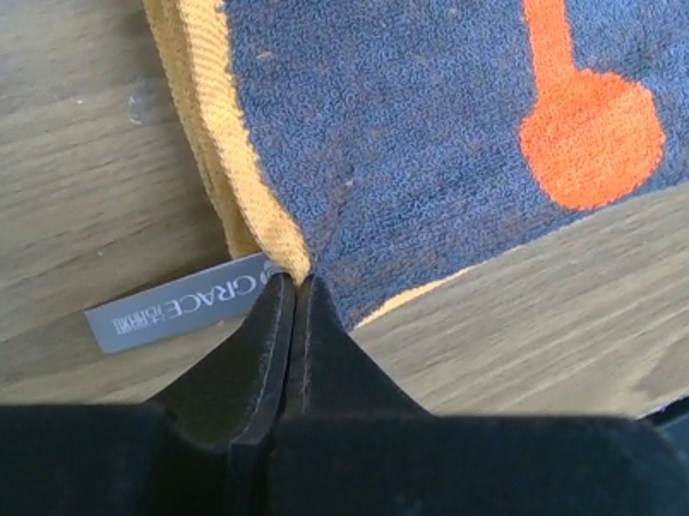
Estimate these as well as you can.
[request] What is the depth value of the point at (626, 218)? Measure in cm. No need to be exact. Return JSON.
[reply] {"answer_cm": 22}
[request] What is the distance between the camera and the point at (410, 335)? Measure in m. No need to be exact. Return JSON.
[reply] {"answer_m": 0.21}
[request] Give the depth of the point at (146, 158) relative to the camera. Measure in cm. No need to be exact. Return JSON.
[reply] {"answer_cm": 16}
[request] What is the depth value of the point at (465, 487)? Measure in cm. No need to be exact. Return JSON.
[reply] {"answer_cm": 3}
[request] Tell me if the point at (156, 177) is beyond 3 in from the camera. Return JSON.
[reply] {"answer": true}
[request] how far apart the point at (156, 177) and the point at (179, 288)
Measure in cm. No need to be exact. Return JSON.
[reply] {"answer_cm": 3}
